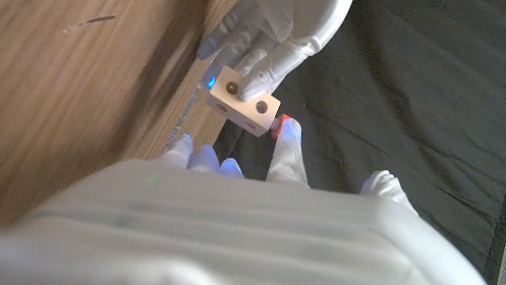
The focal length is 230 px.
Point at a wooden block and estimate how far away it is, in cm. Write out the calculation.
Position in the image: (253, 113)
Opposite edges: (215, 84), (272, 121)
Size in the image = √((272 - 215)² + (121 - 84)²) = 68 px
Real size ≈ 6.1 cm
Distance from the camera = focal length × real size / size in the image = 230 × 6.1 / 68 = 20.6 cm
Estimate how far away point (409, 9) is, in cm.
74.5
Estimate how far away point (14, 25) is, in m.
0.11
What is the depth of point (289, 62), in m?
0.19
